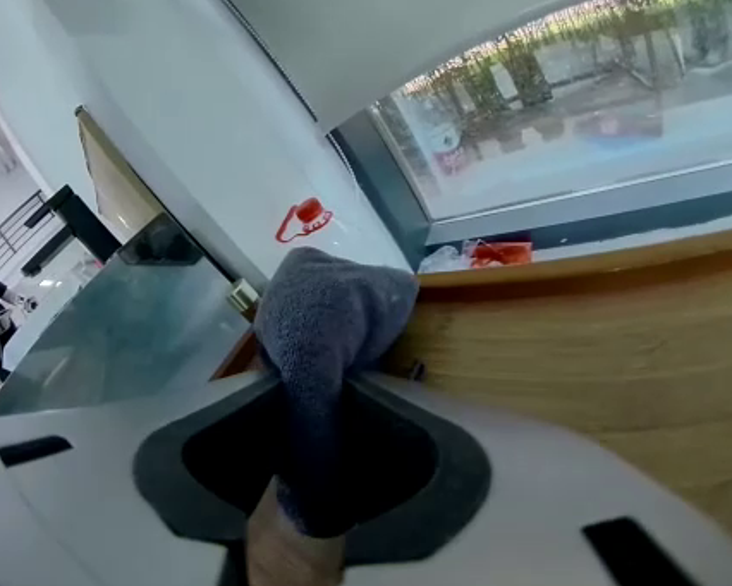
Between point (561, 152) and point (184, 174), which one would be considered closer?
point (184, 174)

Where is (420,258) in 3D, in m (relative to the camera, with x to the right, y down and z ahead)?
(0.115, -0.070, 0.543)

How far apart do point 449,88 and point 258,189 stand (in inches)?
21.96

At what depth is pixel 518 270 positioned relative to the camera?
0.126 metres

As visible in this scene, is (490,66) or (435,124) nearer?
(490,66)

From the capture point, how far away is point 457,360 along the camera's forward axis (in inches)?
5.06

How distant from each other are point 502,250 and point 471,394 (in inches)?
16.76

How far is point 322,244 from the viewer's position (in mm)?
296

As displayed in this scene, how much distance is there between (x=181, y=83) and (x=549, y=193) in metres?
0.639

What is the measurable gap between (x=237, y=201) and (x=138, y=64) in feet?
0.682

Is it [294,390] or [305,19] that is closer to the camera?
[294,390]

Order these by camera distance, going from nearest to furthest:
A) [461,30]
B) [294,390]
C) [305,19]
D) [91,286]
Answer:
[294,390]
[91,286]
[461,30]
[305,19]

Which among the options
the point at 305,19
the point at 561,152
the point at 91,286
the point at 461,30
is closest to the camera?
the point at 91,286

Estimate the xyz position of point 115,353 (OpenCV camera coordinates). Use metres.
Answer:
(-0.216, 0.064, 0.168)

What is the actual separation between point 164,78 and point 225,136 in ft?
0.346

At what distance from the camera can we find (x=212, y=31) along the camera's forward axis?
0.204m

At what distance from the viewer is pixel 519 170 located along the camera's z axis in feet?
1.770

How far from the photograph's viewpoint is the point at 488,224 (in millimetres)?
491

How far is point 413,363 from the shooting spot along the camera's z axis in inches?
5.49

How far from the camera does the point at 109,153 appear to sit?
200 mm

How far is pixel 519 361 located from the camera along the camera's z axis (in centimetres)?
11.2

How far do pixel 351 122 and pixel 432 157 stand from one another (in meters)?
0.339

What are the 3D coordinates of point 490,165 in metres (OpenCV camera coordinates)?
(0.332, -0.314, 0.596)
